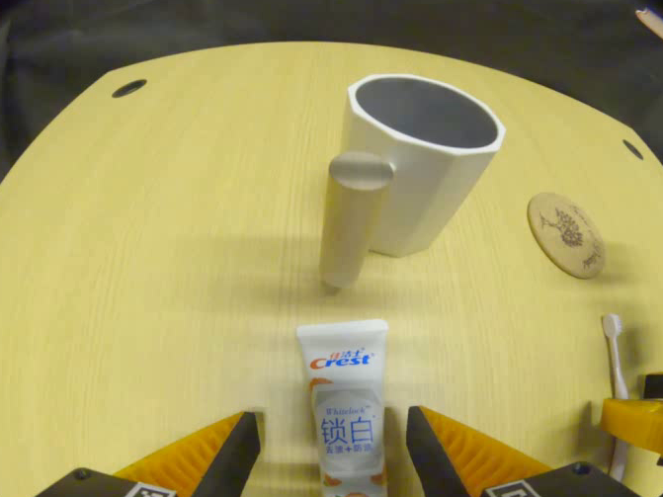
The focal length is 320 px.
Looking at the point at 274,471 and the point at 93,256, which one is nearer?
the point at 274,471

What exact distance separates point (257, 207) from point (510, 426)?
238mm

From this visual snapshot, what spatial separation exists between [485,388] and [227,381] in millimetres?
154

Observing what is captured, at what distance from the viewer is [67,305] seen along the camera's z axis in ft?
0.544

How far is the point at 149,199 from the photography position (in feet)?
0.705

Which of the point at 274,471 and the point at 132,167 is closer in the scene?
the point at 274,471

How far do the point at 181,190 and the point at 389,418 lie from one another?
0.229 meters

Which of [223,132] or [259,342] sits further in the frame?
[223,132]

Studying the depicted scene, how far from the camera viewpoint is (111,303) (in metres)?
0.170

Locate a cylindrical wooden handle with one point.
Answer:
(352, 225)

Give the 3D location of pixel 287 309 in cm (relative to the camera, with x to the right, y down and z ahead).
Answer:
(-2.6, 4.0, 17.7)

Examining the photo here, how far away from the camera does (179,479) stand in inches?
2.61

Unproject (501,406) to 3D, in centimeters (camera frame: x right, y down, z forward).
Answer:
(10.7, 10.8, 14.9)

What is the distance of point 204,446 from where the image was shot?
9.1 cm

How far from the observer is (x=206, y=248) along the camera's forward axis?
19.4 centimetres

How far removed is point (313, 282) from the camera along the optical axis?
0.187 metres

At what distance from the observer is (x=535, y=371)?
162 millimetres

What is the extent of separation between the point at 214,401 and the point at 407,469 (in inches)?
4.65
